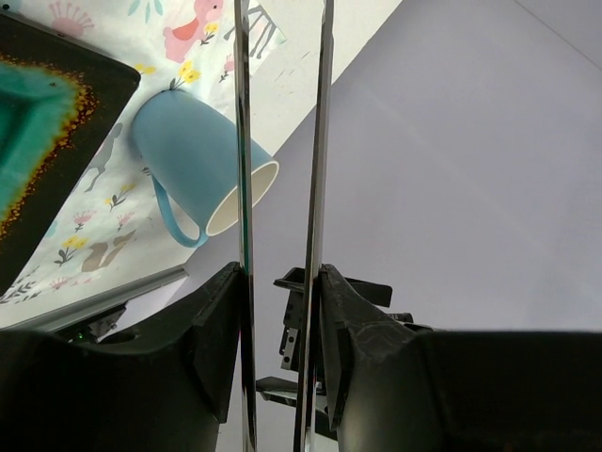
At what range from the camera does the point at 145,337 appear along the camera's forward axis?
0.244ft

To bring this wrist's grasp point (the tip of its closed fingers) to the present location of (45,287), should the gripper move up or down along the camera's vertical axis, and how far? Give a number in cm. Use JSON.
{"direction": "down", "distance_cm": 4.3}

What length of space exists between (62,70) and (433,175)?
1.908ft

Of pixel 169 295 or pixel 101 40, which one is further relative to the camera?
pixel 169 295

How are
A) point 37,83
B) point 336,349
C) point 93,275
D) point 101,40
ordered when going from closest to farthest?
point 336,349 < point 37,83 < point 101,40 < point 93,275

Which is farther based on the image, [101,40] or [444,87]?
[444,87]

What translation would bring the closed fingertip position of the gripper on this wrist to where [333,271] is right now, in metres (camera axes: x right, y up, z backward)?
(0.019, 0.002, 0.017)

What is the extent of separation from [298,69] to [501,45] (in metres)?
0.373

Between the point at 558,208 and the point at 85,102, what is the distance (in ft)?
2.223

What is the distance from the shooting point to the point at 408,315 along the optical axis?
1.438 ft

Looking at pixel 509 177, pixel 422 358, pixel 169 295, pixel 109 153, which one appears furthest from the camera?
pixel 169 295

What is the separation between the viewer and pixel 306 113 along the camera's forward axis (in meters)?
0.603

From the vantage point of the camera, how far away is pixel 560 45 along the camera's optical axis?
573 millimetres

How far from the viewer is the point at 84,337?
52.1 cm

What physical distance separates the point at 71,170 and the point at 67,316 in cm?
29.9

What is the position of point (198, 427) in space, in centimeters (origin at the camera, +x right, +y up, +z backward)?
(-2.2, -4.5, -8.3)

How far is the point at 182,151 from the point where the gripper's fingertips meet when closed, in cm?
16.9

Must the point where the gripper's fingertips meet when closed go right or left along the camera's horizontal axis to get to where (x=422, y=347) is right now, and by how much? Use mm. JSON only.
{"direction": "right", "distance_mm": 18}

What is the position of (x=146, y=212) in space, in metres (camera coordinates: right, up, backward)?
(-0.169, 0.020, -0.423)

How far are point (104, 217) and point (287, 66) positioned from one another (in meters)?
0.260

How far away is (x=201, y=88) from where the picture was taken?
325 mm

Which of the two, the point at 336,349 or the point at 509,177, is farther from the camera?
the point at 509,177

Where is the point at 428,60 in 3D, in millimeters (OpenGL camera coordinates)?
(229, 287, -624)

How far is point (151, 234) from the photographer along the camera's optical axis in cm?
48.0

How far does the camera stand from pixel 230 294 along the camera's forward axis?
121 millimetres

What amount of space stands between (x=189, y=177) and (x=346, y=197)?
1.462 feet

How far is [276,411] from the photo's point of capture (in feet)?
2.503
